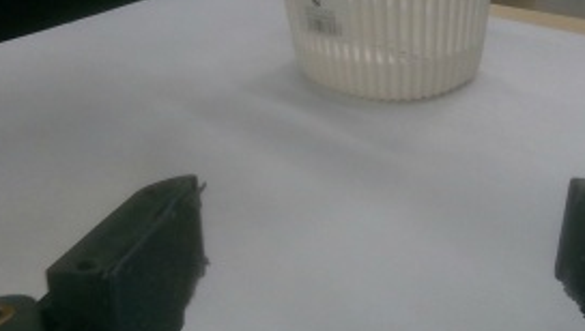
i need the depth for pixel column 218, row 91
[A] 0.366 m
[B] 0.703 m
Answer: A
Pixel column 491, row 319 is less than 0.43 m from camera, true?
[A] No
[B] Yes
Answer: B
Which sits further from the lens, pixel column 474, row 67 or pixel column 510, row 173?
[A] pixel column 474, row 67
[B] pixel column 510, row 173
Answer: A
Is pixel column 250, row 250 or pixel column 297, row 173 the nearer one?
[A] pixel column 297, row 173
[B] pixel column 250, row 250
Answer: B
Please report the distance between the lens and pixel column 525, row 151.
[A] 0.523 m
[B] 0.260 m
Answer: B
